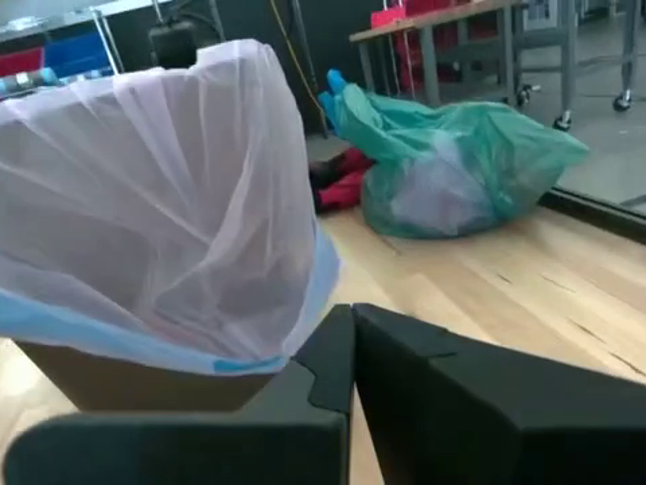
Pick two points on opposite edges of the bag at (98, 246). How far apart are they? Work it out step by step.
Actual size ≈ 12.4 cm
Edge pixels: (57, 89), (129, 360)
Apparent size = √((129 − 57)² + (360 − 89)²) = 280 px
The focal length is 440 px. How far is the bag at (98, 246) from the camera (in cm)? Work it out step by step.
Depth = focal length × actual size ÷ apparent size = 440 × 12.4 ÷ 280 = 19.5 cm
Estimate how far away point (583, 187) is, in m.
2.30
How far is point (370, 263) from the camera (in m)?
0.48
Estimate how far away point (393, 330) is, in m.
0.08
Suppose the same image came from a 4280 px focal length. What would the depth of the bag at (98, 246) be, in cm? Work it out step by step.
Depth = focal length × actual size ÷ apparent size = 4280 × 12.4 ÷ 280 = 189.5 cm
